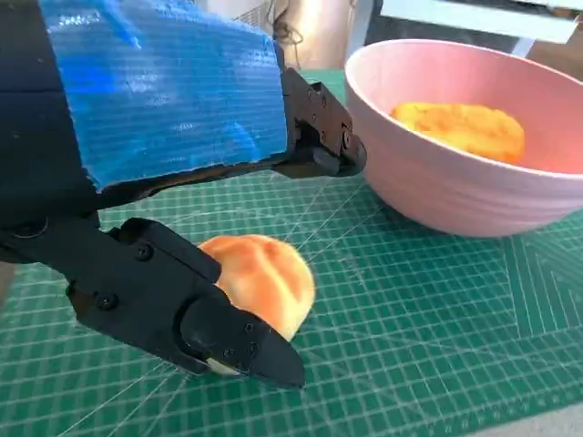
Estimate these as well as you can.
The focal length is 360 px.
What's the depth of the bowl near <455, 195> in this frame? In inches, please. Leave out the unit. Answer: 8.0
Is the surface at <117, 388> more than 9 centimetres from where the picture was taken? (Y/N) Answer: Y
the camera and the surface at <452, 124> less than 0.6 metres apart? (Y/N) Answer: Y
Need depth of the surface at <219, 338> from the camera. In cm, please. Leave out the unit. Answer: 9.3
